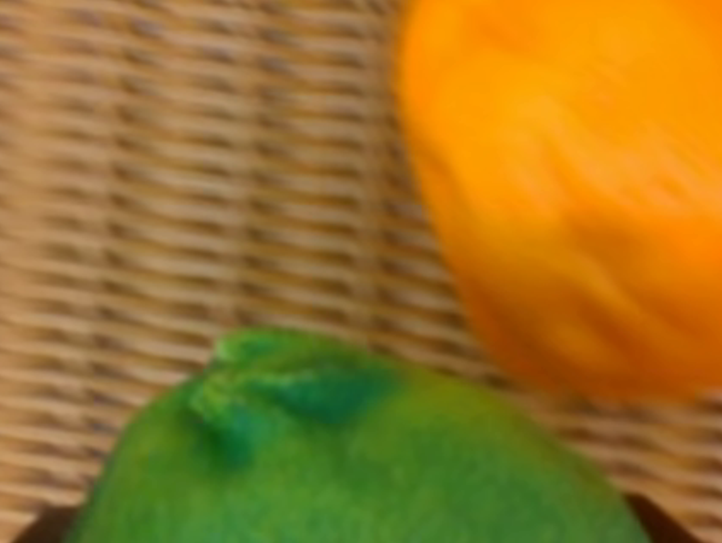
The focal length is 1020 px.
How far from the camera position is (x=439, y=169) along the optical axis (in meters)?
0.157

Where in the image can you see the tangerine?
(627,132)

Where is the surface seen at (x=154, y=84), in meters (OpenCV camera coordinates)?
(-0.043, -0.038, 0.211)

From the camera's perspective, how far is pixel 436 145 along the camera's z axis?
0.513 feet

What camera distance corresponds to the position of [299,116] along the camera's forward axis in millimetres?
213

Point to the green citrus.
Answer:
[355,535]

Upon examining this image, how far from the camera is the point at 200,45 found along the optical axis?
0.211 metres

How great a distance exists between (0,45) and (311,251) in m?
0.076

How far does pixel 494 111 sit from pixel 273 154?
72 millimetres

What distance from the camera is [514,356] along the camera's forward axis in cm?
17.1

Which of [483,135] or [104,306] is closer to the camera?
[483,135]

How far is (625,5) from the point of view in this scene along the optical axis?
15.0 centimetres

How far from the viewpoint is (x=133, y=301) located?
21.2cm

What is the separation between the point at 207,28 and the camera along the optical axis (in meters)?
0.211

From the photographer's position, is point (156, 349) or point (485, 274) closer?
point (485, 274)

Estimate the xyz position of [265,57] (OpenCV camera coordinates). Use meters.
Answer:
(-0.020, -0.044, 0.212)

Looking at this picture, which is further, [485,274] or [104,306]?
[104,306]

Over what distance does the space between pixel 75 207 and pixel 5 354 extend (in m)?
0.034
